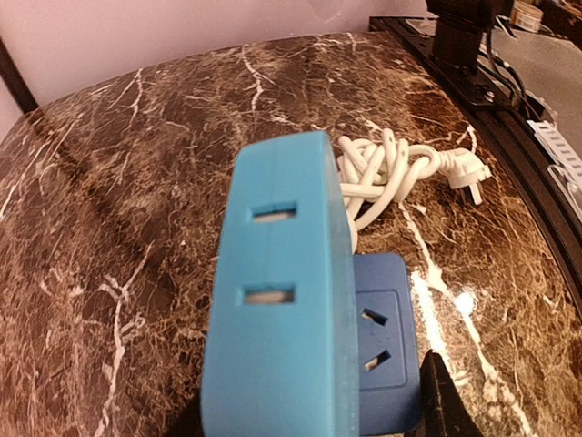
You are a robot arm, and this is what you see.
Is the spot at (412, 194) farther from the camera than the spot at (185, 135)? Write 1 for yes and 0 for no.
0
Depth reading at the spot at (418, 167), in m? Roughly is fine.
0.19 meters from the camera.
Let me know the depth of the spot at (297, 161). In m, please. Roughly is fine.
The spot at (297, 161) sits about 0.06 meters away.
